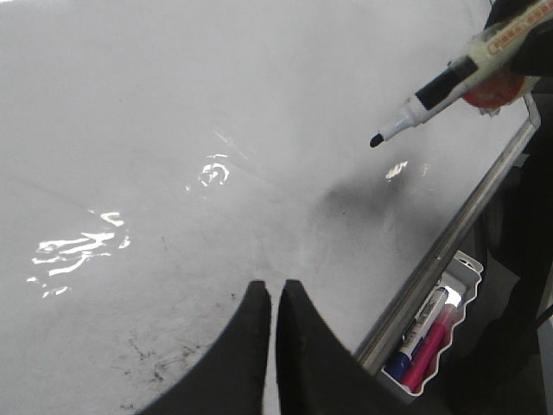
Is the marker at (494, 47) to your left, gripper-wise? no
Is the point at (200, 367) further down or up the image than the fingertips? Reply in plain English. In the image, the point at (200, 367) appears further down.
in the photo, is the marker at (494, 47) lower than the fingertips No.
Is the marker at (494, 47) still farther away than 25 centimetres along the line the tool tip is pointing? no
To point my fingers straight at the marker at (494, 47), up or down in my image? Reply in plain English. Up, as the camera sees it.
